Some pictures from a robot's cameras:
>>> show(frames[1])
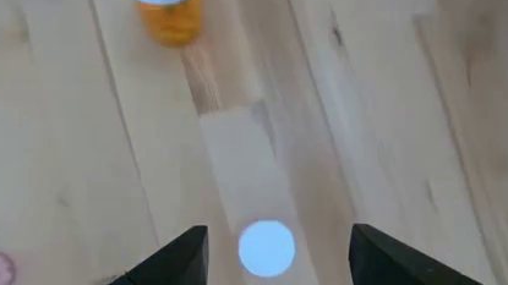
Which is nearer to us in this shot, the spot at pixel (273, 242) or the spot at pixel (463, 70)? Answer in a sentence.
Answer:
Pretty sure it's the spot at pixel (273, 242).
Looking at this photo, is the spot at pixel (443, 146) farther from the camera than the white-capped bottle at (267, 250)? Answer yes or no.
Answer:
yes
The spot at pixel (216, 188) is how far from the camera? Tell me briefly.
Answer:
24.4cm or so.
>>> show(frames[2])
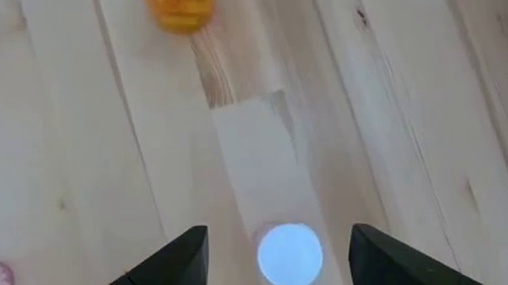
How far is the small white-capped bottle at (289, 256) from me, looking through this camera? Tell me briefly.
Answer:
Depth: 15.6cm.
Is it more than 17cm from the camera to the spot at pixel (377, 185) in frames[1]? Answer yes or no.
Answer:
yes
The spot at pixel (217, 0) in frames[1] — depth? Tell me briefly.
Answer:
26.4cm, roughly.
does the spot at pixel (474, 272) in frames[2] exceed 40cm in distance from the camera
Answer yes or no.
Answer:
no
